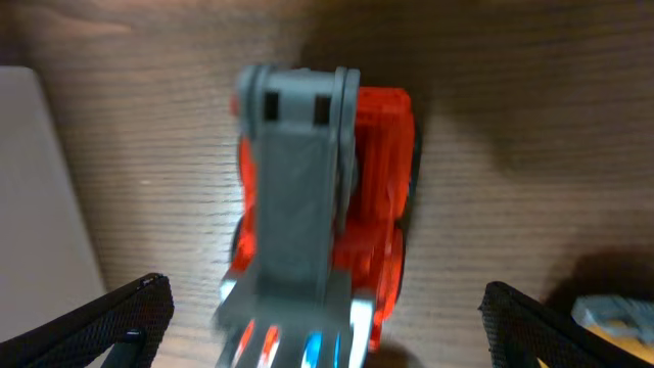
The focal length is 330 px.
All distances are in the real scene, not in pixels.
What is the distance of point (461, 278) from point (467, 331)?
0.100 ft

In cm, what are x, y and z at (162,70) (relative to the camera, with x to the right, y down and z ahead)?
(-6.9, -4.8, 14.2)

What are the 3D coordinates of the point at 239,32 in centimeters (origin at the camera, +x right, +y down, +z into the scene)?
(-3.4, -6.0, 13.2)

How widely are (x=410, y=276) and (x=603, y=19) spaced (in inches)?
4.80

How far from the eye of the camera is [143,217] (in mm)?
168

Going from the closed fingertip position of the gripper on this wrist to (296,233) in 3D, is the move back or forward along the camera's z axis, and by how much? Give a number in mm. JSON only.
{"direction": "back", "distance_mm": 30}

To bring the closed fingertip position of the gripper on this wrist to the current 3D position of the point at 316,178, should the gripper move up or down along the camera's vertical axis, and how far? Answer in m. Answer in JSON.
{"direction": "up", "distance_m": 0.036}

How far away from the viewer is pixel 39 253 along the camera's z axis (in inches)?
5.86

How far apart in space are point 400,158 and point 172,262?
13.7 cm

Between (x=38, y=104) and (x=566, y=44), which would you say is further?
(x=38, y=104)

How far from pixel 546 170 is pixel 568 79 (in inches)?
1.37

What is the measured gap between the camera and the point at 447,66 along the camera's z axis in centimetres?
12.5

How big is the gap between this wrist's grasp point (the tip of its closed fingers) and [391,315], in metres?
0.083

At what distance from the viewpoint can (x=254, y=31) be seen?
0.131 metres

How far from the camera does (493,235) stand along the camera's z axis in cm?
14.3

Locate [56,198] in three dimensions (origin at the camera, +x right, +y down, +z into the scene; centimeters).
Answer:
(-12.9, 0.8, 15.8)

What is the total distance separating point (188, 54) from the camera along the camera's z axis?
0.453ft

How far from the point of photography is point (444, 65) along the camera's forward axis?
0.410 ft

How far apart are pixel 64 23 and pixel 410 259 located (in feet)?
0.604

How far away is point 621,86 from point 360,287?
120mm

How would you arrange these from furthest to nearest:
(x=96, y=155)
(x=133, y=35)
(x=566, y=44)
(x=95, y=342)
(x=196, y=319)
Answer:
1. (x=196, y=319)
2. (x=96, y=155)
3. (x=133, y=35)
4. (x=566, y=44)
5. (x=95, y=342)

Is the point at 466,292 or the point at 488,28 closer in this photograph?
the point at 488,28

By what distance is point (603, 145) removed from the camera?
12.5 cm

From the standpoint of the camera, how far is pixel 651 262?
136mm

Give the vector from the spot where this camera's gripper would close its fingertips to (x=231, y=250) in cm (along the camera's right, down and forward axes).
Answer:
(-4.6, -0.1, 7.1)

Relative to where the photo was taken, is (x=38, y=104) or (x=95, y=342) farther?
(x=38, y=104)

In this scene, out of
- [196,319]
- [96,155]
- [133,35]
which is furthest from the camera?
[196,319]
